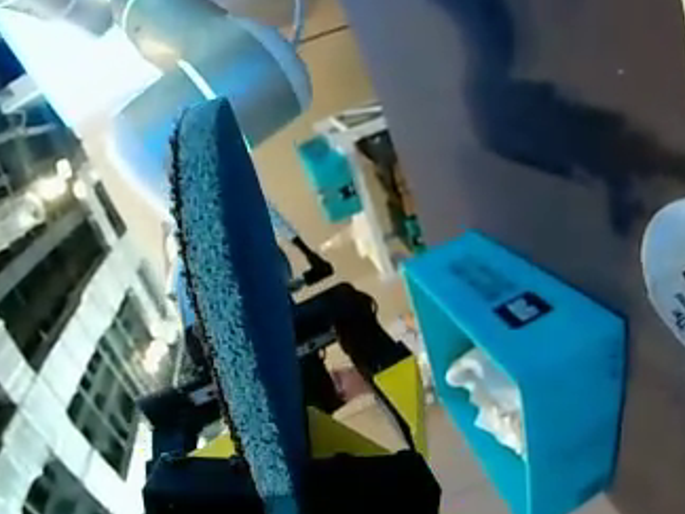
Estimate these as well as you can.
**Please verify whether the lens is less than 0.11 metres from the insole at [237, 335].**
yes

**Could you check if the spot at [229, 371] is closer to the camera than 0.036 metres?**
no

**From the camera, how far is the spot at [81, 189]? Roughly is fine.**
5.8 metres

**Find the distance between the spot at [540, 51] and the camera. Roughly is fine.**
0.4 metres

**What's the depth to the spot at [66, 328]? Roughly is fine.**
4.7 metres

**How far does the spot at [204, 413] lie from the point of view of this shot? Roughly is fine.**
0.2 metres

